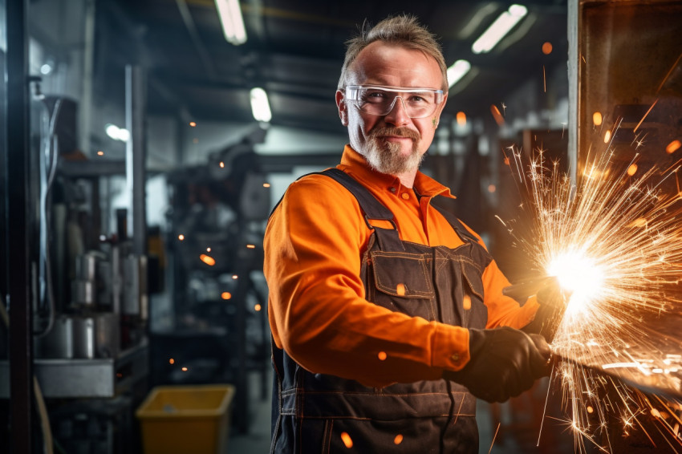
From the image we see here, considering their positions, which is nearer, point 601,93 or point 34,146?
point 601,93

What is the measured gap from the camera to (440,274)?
151 cm

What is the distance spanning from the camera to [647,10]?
5.36ft

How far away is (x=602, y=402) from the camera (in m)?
1.43

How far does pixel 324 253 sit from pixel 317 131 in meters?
11.3

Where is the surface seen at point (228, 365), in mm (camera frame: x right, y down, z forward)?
(-1065, 1307, 5320)

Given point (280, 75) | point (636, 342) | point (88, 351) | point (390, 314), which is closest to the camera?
point (390, 314)

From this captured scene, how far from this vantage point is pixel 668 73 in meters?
1.62

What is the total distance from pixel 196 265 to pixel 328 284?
4.26 m

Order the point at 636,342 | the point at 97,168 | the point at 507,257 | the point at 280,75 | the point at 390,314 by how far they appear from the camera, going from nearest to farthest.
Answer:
1. the point at 390,314
2. the point at 636,342
3. the point at 97,168
4. the point at 507,257
5. the point at 280,75

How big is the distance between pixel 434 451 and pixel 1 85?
10.9ft

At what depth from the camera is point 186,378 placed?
5.07 meters

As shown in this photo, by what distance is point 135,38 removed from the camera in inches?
263

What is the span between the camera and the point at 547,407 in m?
4.78

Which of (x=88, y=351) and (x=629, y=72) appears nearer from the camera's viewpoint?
(x=629, y=72)

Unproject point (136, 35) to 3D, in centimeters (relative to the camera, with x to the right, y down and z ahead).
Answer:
(-239, -224, 660)

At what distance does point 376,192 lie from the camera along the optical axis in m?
1.62

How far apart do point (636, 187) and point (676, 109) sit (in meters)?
0.25

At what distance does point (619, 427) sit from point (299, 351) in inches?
33.5

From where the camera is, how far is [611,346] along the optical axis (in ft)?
4.61

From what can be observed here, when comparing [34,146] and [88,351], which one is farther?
[34,146]

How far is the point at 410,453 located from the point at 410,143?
2.81 feet

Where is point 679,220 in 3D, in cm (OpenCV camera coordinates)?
(95, -2, 157)
